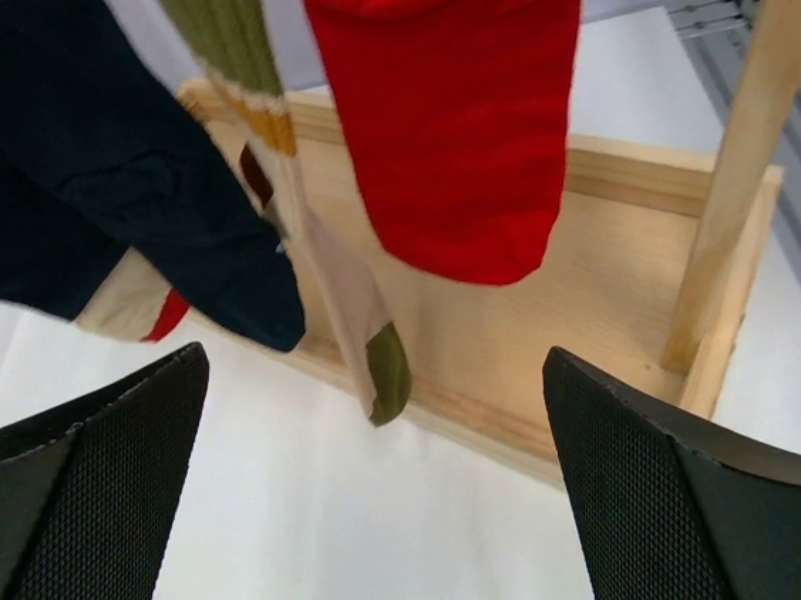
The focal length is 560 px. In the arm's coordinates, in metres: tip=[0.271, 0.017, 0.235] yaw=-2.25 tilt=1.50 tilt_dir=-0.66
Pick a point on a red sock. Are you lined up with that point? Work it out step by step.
Red sock: pixel (446, 47)
Spot straight below the gripper: (489, 538)
Error right in the image: about 0.032 m, after correcting for the viewing angle (in raw pixels, the point is left of the landing spot)
Error up in the image: about 0.072 m
Image right, in the arm's axes = (cos(yaw), sin(yaw)) = (cos(-2.25), sin(-2.25)) = (-0.628, -0.778)
Image up, in the arm's axes = (-sin(yaw), cos(yaw)) = (0.778, -0.628)
Move = error right * image right + error up * image up = 0.032 * (-0.628, -0.778) + 0.072 * (0.778, -0.628) = (0.036, -0.070) m
Target = tip + move = (0.271, 0.017) + (0.036, -0.070) = (0.307, -0.053) m
Length of the move = sqrt(0.036^2 + (-0.070)^2) = 0.079 m
Lined up (within 0.02 m)? 0.079 >= 0.02, so no
